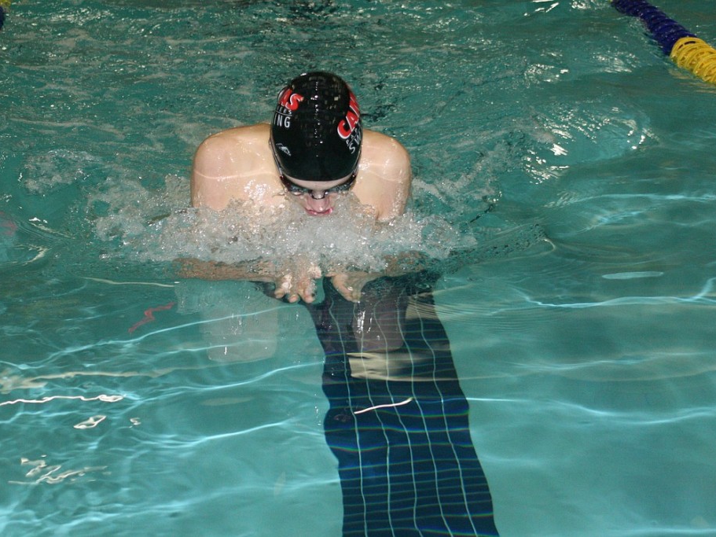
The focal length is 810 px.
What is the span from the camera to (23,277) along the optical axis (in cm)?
341

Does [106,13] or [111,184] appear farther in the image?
[106,13]

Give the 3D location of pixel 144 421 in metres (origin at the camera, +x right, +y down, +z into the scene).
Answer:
(-0.72, 0.52, 2.73)

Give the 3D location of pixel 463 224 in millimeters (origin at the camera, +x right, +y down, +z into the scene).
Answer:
(496, -207, 3837)

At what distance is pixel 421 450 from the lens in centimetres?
260

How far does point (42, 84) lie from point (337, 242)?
2924 mm

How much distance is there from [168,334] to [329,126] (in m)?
1.01

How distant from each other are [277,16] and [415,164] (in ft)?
8.53

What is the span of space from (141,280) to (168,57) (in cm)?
278

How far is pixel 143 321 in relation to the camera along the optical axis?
10.4 feet

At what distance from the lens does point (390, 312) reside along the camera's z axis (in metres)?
3.17

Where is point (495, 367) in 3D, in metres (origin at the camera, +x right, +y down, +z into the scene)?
(0.51, 0.37, 3.00)

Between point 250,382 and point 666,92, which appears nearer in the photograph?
point 250,382

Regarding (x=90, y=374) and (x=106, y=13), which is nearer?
(x=90, y=374)

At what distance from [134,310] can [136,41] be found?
11.0 feet

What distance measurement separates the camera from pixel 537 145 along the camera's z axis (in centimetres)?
467

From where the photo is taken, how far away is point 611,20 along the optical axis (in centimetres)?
650

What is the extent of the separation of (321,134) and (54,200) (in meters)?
1.80

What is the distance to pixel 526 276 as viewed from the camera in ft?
11.4

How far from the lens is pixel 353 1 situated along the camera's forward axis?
672cm

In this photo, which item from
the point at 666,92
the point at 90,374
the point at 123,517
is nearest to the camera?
the point at 123,517

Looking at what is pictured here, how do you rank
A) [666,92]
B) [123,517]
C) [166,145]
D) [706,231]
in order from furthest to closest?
[666,92] > [166,145] > [706,231] > [123,517]

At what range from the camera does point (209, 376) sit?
9.63 ft
